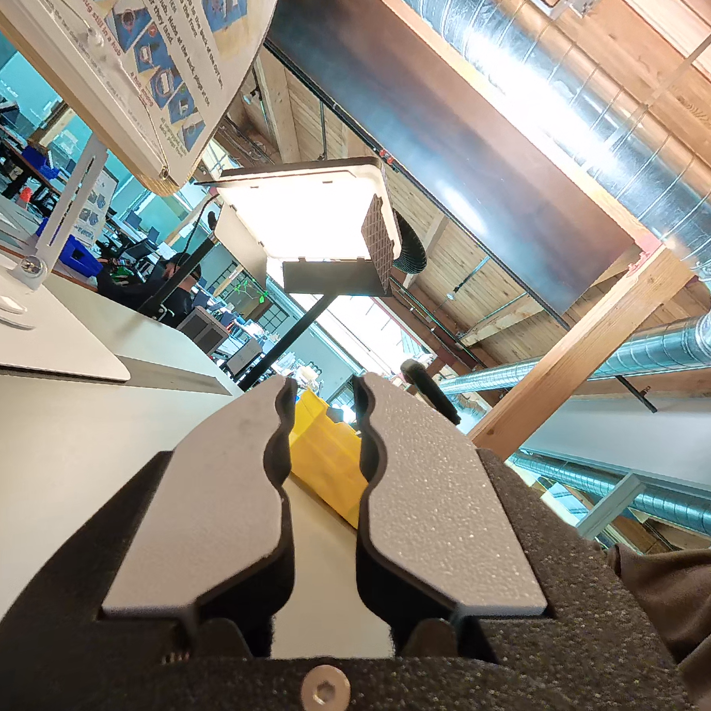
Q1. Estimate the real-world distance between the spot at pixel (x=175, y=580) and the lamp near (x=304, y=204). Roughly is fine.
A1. 68 centimeters.

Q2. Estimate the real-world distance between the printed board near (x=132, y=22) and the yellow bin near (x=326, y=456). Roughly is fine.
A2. 47 centimeters.

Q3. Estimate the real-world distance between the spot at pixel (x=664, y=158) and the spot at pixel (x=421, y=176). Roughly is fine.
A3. 104 centimeters.

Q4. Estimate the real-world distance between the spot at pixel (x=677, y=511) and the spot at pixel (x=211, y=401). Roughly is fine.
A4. 364 centimeters.

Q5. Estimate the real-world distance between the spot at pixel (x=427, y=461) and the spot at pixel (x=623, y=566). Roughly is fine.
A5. 47 centimeters.

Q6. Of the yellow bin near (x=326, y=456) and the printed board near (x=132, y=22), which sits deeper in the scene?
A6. The yellow bin.

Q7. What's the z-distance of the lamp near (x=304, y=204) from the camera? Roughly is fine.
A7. 69 centimeters.

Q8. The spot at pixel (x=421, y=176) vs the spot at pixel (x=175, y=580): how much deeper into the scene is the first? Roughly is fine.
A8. 231 centimeters.

